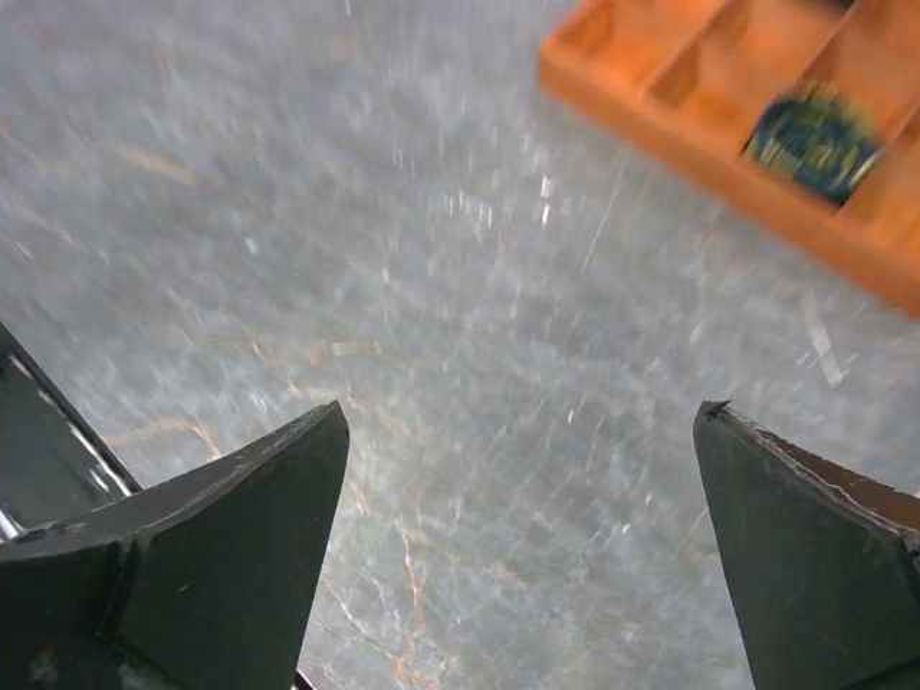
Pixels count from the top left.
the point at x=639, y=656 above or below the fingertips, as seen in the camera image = below
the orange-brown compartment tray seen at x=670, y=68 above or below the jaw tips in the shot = above
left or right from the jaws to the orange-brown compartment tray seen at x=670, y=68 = right
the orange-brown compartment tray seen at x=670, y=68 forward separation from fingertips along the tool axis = 38.9 cm
